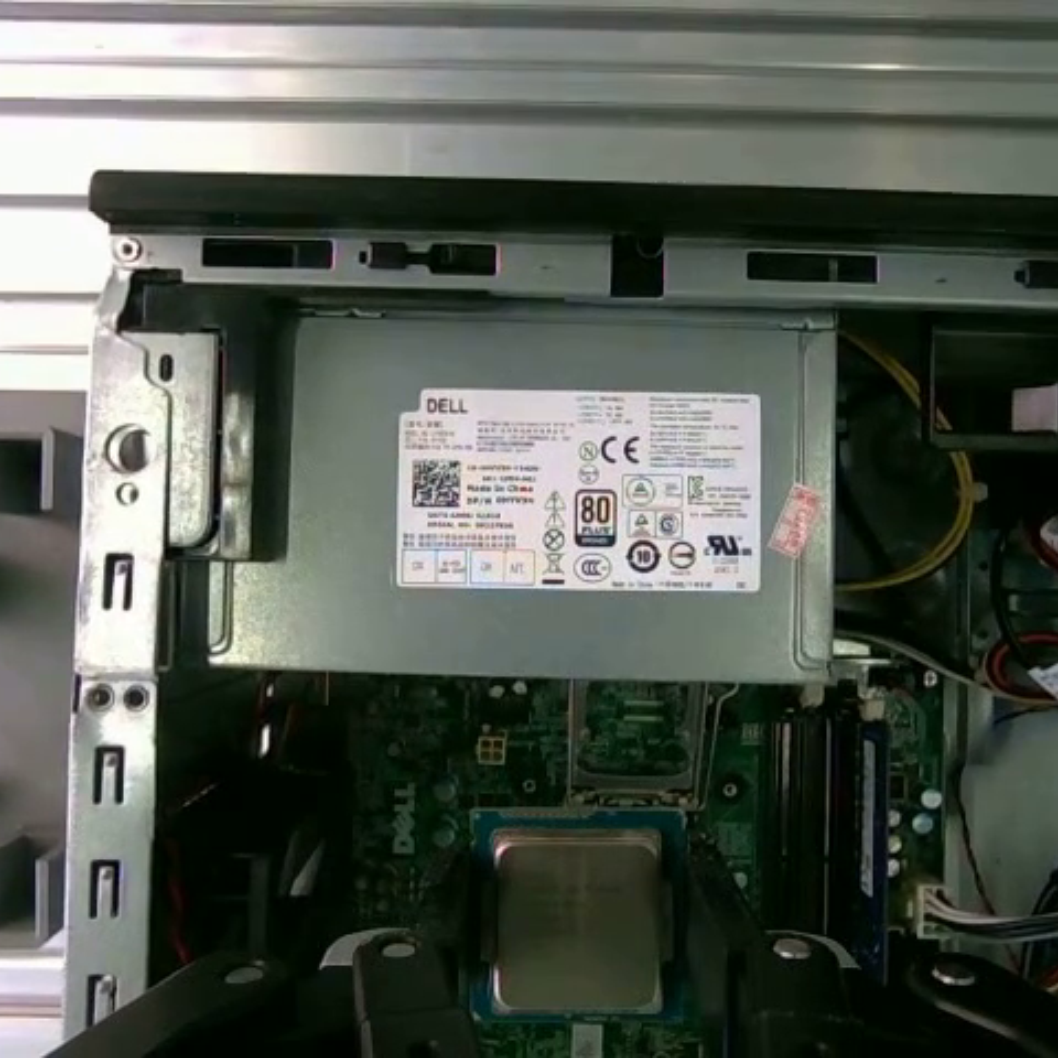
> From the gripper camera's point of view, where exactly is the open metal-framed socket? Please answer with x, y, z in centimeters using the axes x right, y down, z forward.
(3.7, 7.8, 32.6)
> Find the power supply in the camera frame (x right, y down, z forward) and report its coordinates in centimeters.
(0.0, -0.9, 18.6)
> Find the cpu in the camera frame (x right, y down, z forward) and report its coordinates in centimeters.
(0.8, 6.6, 14.9)
